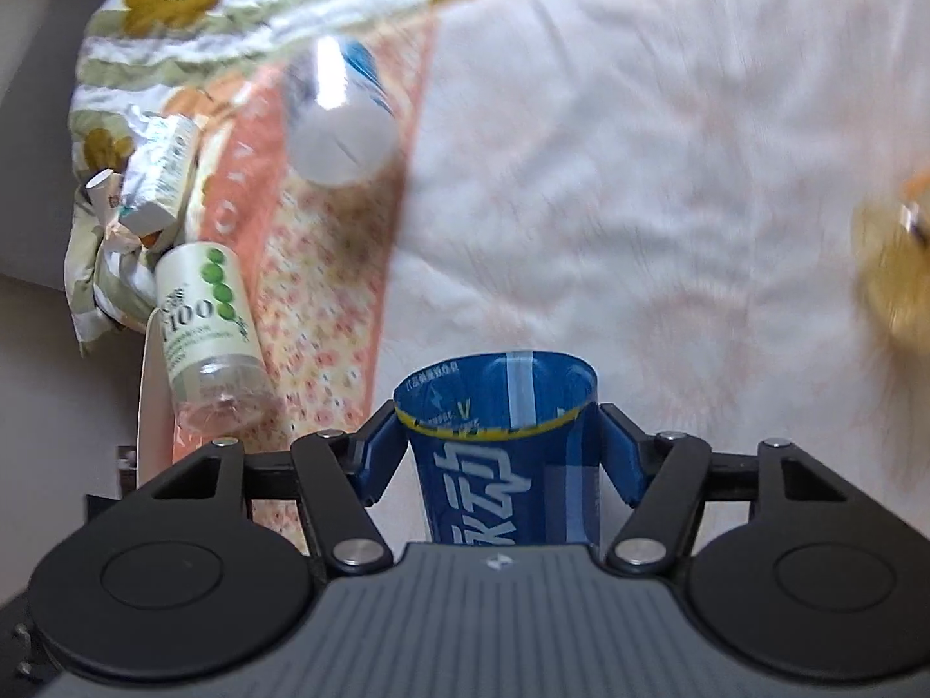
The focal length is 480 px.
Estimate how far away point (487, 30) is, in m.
0.256
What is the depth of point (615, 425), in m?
0.116
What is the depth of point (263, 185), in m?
0.312
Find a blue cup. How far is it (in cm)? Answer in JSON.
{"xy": [503, 453], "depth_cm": 10.8}
